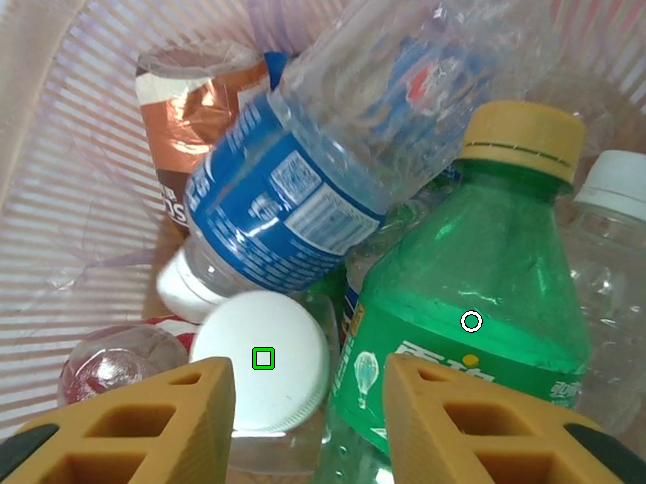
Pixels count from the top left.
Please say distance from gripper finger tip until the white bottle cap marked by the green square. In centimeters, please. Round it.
3

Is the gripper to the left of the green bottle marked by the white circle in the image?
Yes.

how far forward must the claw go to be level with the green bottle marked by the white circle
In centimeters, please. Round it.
1

